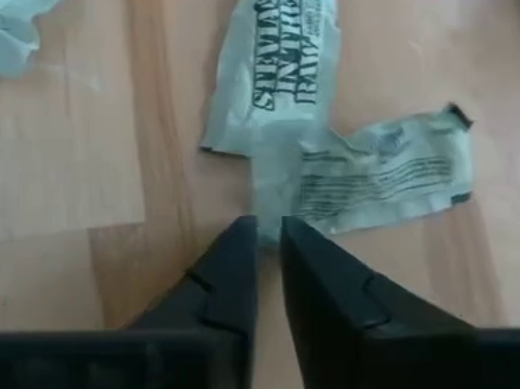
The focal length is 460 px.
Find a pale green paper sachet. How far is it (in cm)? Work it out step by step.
Position in the image: (378, 179)
Edge pixels: (358, 131), (368, 226)
Size in the image = √((368 - 358)² + (226 - 131)²) = 96 px
Real size ≈ 2.5 cm
Depth = focal length × real size / size in the image = 460 × 2.5 / 96 = 12.0 cm
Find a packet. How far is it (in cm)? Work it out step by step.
Position in the image: (275, 87)
Edge pixels: (225, 43), (336, 66)
Size in the image = √((336 - 225)² + (66 - 43)²) = 113 px
Real size ≈ 3.0 cm
Depth = focal length × real size / size in the image = 460 × 3.0 / 113 = 12.2 cm
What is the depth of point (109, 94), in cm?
11.2
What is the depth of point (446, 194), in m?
0.117
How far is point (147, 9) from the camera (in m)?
0.118
